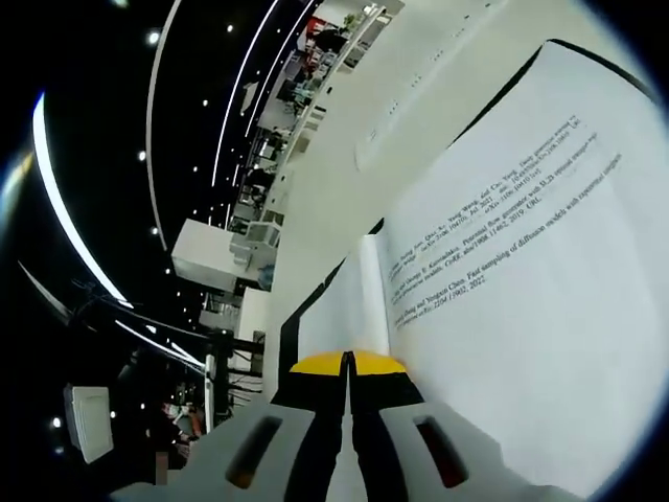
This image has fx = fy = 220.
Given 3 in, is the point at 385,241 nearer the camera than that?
No
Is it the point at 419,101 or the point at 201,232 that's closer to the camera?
point at 419,101
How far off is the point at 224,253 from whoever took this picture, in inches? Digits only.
154.4
